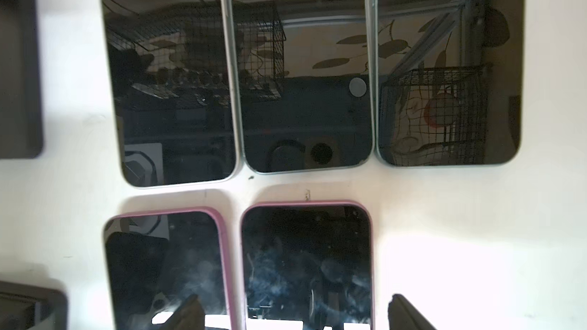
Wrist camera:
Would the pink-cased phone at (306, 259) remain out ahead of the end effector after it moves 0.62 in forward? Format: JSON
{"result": true}
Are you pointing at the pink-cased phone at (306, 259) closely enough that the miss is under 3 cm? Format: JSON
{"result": true}
